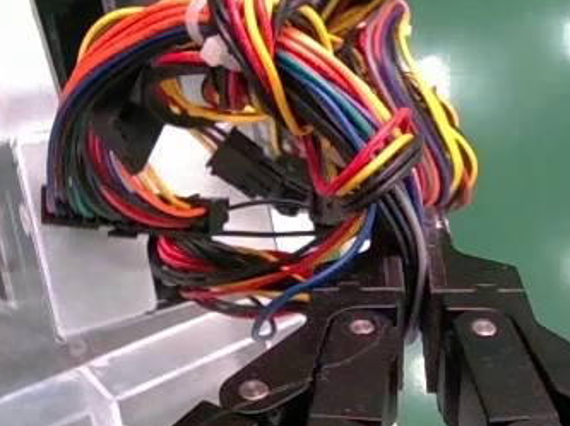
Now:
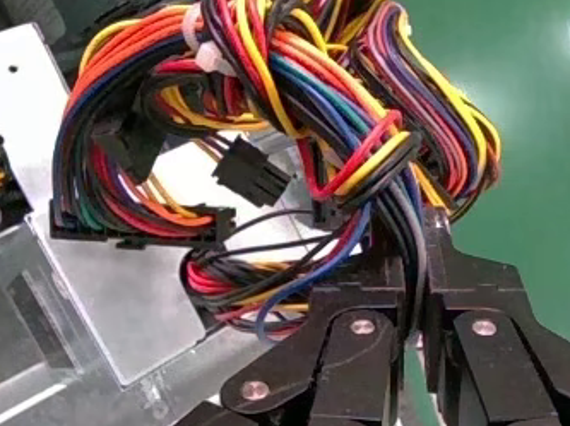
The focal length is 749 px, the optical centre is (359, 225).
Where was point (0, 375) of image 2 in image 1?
out of view
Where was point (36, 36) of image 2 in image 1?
out of view
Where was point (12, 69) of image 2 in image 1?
out of view
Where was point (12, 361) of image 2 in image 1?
out of view
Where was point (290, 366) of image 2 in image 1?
on the gripper
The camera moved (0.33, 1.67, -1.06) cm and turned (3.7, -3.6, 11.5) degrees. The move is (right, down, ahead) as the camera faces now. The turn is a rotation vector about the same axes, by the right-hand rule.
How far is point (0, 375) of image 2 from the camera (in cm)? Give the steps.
Match in image 1: out of view, so can't triangulate
Depth by eye: about 38.9 cm
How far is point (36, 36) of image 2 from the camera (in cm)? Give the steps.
Match in image 1: out of view, so can't triangulate
Depth by eye: about 25.3 cm
